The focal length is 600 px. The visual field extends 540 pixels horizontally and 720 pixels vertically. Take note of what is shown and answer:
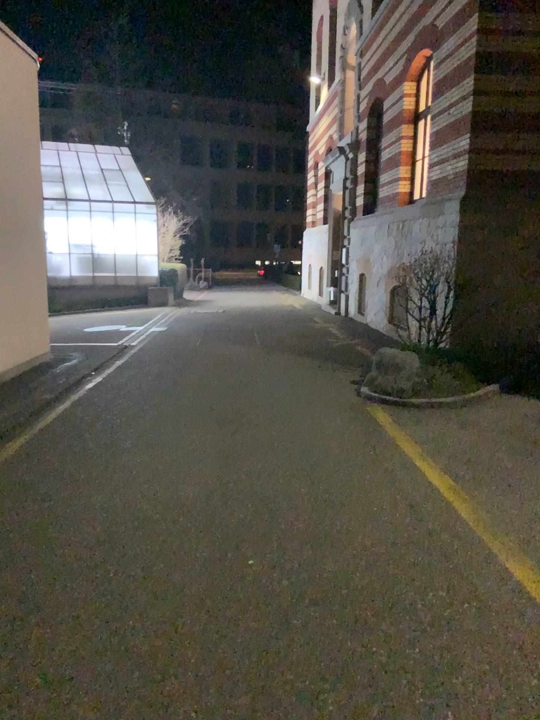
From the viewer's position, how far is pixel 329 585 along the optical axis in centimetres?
278

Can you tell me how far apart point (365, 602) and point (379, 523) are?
0.80 m

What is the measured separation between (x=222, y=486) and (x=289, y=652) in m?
1.74

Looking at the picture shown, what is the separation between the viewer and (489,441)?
4766mm

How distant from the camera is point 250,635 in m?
2.42

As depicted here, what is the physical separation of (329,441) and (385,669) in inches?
107

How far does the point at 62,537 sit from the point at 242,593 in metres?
1.18

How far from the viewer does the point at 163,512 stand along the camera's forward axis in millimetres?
3602

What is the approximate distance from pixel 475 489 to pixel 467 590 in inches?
49.1

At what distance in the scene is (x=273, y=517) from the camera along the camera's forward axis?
3508mm

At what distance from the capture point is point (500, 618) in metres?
2.50

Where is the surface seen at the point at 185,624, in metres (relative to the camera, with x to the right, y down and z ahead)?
(-0.35, 1.14, 2.49)

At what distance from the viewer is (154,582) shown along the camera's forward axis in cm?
283

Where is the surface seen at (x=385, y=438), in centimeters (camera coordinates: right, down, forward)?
(96, 71, 491)

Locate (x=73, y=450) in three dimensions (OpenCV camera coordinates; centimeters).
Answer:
(-155, 77, 472)

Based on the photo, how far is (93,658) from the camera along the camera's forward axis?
229cm

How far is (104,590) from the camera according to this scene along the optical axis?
2.77 m
